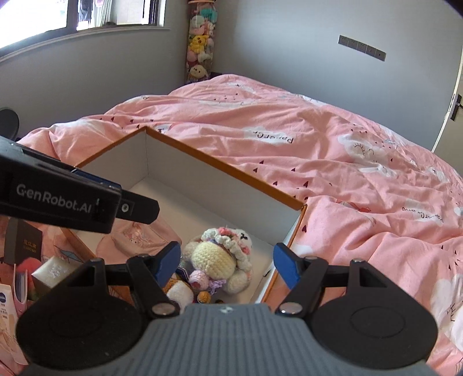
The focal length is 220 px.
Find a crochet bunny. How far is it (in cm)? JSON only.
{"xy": [217, 260], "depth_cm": 23.1}
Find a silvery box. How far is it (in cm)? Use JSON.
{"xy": [55, 270], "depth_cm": 20.4}
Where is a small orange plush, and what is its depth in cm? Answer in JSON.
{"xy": [179, 292], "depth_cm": 21.8}
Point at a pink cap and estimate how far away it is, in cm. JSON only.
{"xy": [136, 234], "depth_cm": 28.9}
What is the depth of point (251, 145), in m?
0.564
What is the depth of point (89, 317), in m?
0.045
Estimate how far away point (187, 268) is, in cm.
25.6
